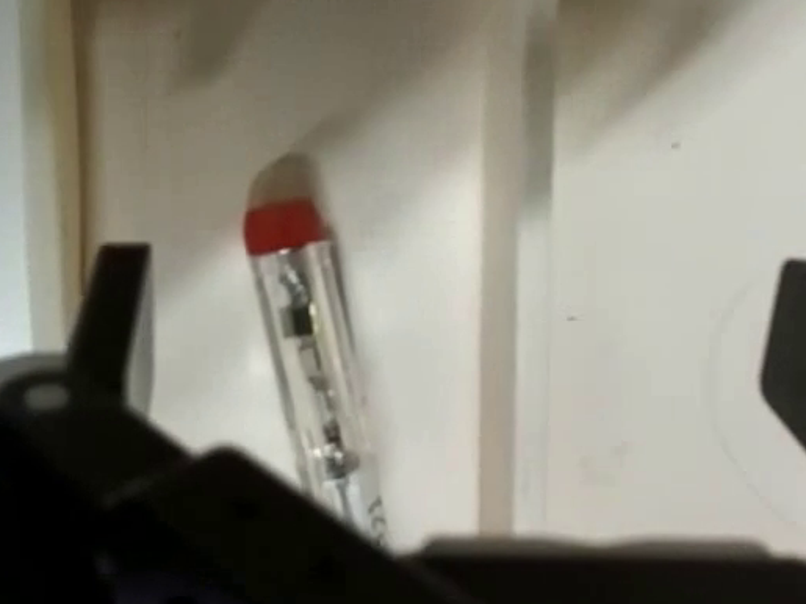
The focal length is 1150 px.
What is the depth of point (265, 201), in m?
0.226
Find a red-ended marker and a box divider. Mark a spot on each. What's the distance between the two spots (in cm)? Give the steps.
Red-ended marker: pixel (316, 346), depth ≈ 23.2 cm
Box divider: pixel (504, 64), depth ≈ 22.5 cm
Gap across the image ≈ 6.7 cm
Depth gap = 23.2 - 22.5 = 0.7 cm
Total distance = √(gap across the image² + depth gap²) = √(6.7² + 0.7²) = 6.7 cm
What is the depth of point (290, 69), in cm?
22.3
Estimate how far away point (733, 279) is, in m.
0.241
